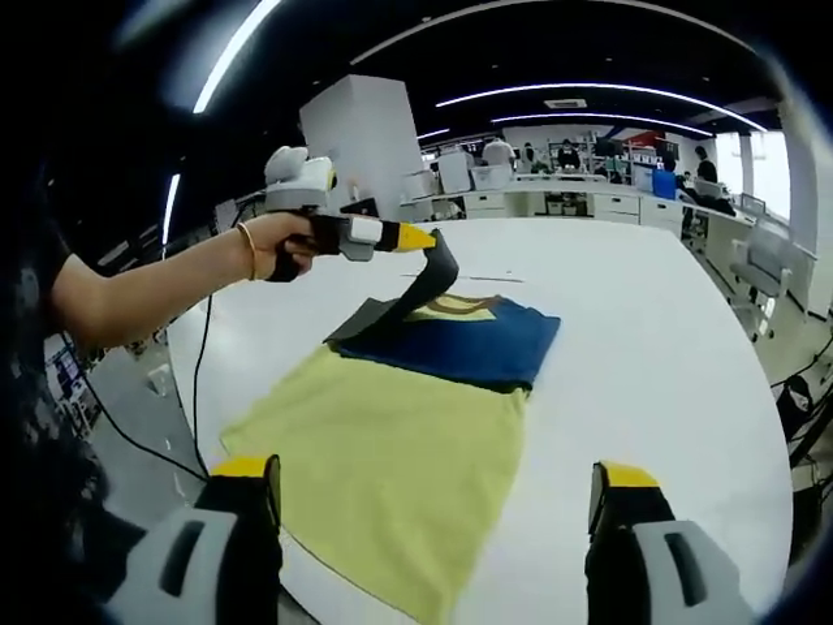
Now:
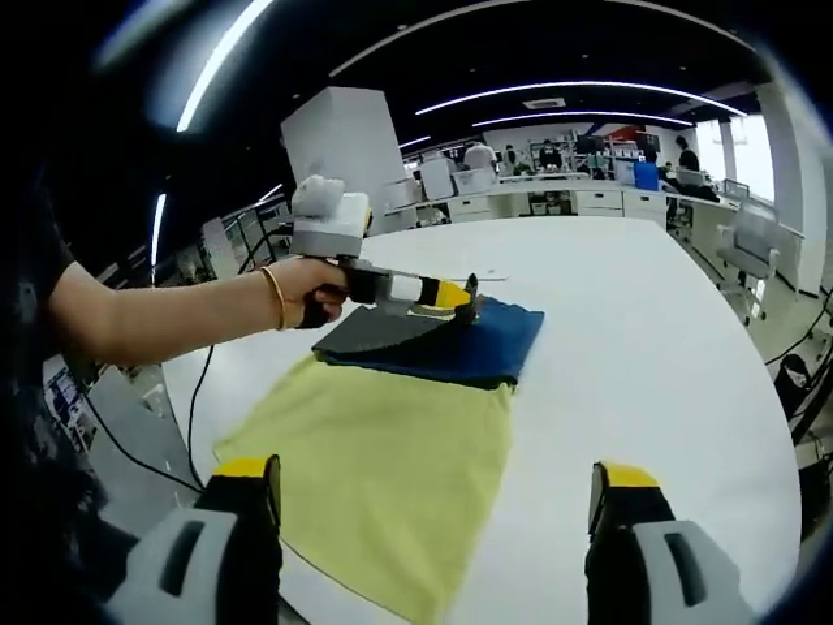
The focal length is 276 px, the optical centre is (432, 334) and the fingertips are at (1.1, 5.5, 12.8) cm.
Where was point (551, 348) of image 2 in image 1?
[565, 354]
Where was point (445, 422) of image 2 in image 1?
[457, 422]
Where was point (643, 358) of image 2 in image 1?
[654, 371]
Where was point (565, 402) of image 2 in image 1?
[577, 411]
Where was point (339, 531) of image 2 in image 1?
[346, 527]
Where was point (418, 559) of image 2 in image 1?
[425, 556]
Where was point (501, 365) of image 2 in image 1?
[516, 369]
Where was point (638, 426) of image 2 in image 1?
[645, 437]
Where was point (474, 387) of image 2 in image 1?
[488, 389]
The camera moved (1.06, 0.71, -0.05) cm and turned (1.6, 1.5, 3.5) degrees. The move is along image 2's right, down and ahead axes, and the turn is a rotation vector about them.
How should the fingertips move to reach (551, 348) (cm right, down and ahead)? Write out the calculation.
In image 1: (565, 354)
Lens distortion: small
With the camera's turn undone = (565, 354) rotated by (-1.6, -1.5, -3.5) degrees = (558, 354)
Disparity in x = 558 - 551 = 7 px, too small to triangulate
Depth by eye ~ 30.5 cm
Right of the camera ~ 14.1 cm
Down from the camera ~ 1.6 cm
From the fingertips = (right, down, depth) - fingertips = (14.1, 1.6, 30.5) - (1.1, 5.5, 12.8) = (13.0, -3.9, 17.7) cm
Would the fingertips close on that exact spot? no
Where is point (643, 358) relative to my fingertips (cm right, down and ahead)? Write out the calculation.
In image 1: (654, 371)
Lens distortion: too large to triangulate
Depth by eye ~ 23.8 cm
Right of the camera ~ 23.4 cm
Down from the camera ~ 2.6 cm
From the fingertips = (right, down, depth) - fingertips = (23.4, 2.6, 23.8) - (1.1, 5.5, 12.8) = (22.3, -2.9, 11.0) cm
Would the fingertips close on that exact spot? no
